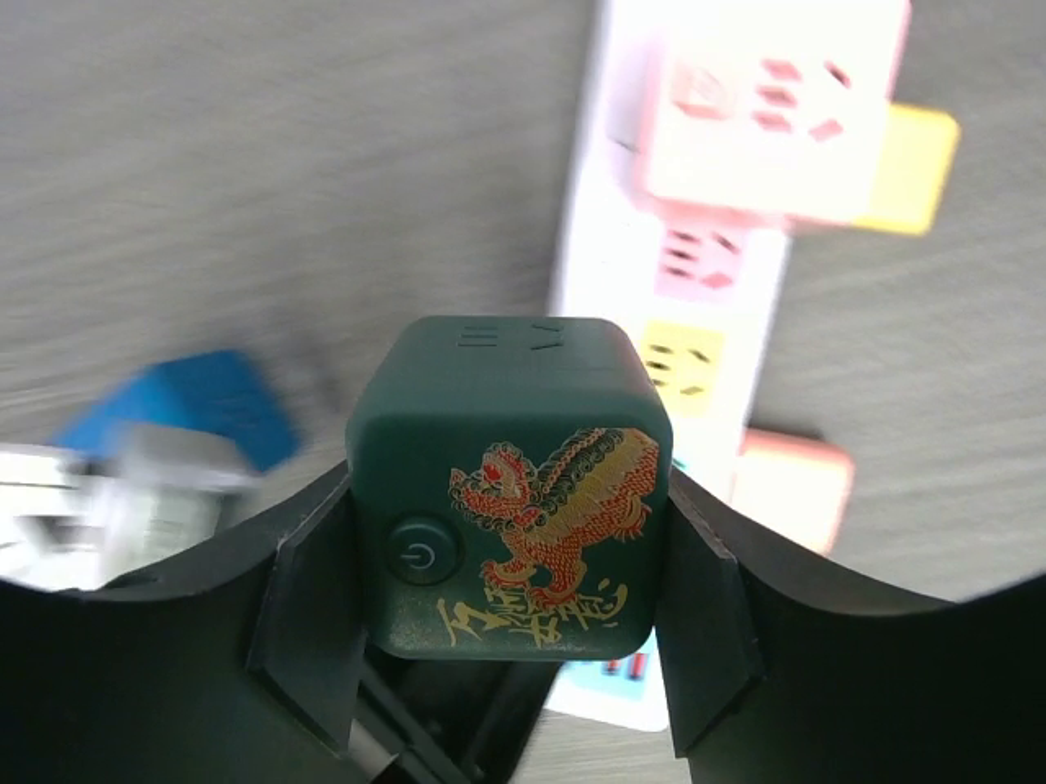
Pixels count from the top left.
**Question:** Making a collage where they overlap and the real depth order is kept, which of the dark green plug at (x=510, y=440) or the yellow block at (x=920, y=142) goes behind?
[A] the yellow block [B] the dark green plug
**Answer:** [A] the yellow block

**Question:** Is the yellow block at (x=920, y=142)'s pixel column index in the image higher than the dark green plug at (x=510, y=440)'s?
[A] yes [B] no
**Answer:** [A] yes

**Question:** Is the list [the yellow block at (x=920, y=142), the dark green plug at (x=510, y=440)] already sorted by image x from smallest to largest, with x growing rightward?
[A] no [B] yes
**Answer:** [A] no

**Question:** Would it be incorrect to say the yellow block at (x=920, y=142) sits farther from the lens than the dark green plug at (x=510, y=440)?
[A] no [B] yes
**Answer:** [A] no

